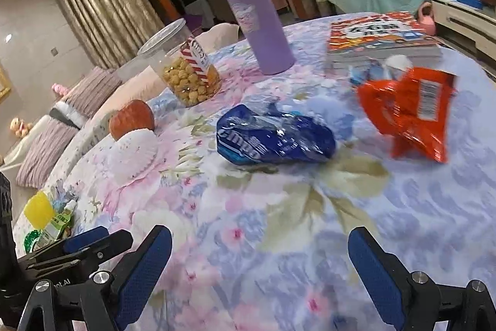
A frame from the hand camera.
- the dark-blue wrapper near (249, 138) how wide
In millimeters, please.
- approx. 47 mm
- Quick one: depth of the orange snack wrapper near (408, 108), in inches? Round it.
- approx. 6 in
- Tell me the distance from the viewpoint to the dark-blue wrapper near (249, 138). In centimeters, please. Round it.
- approx. 20 cm
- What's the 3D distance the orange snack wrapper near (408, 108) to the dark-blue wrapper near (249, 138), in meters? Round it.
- approx. 0.13 m
